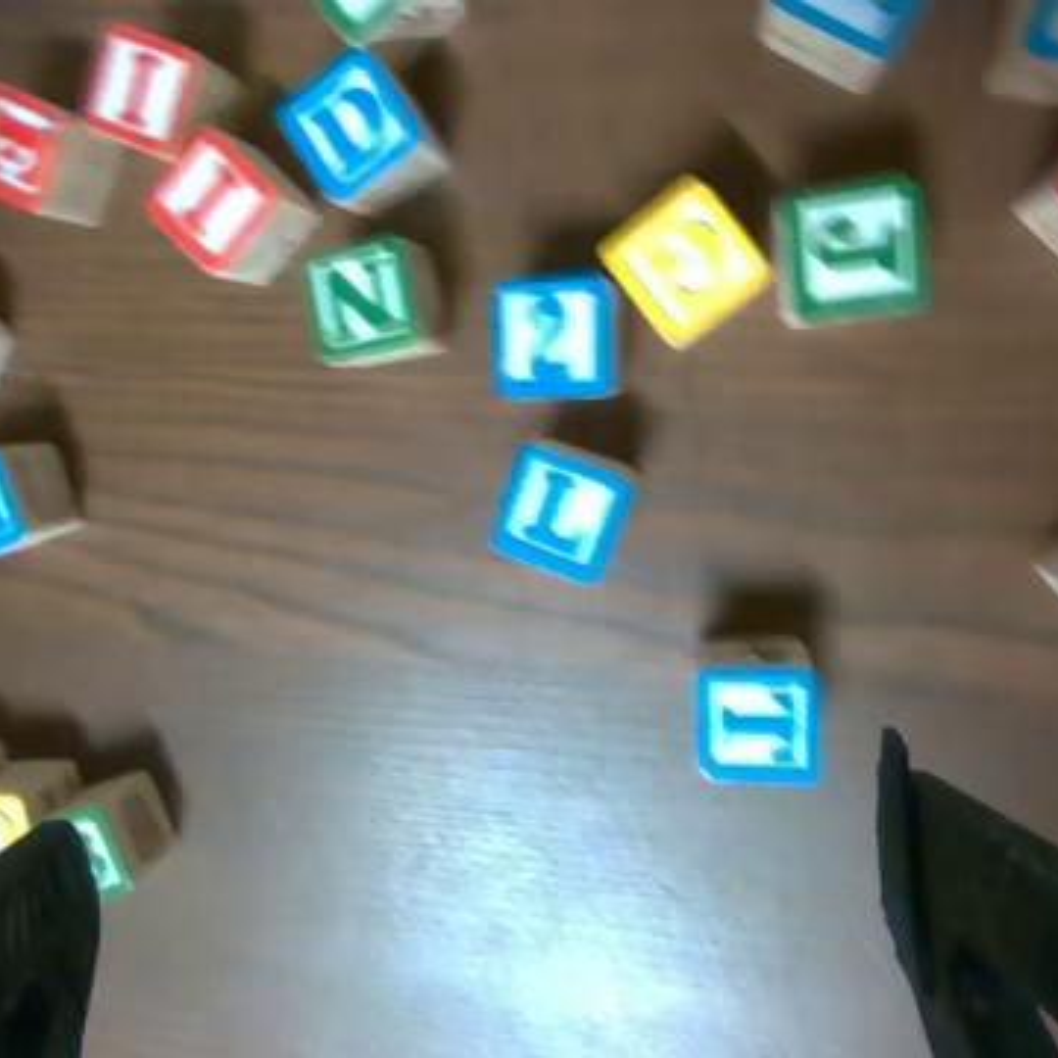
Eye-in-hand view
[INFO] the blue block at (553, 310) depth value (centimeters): 24.6
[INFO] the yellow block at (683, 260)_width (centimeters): 3.0
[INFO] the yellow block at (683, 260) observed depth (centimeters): 23.6
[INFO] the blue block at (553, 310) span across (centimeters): 3.1
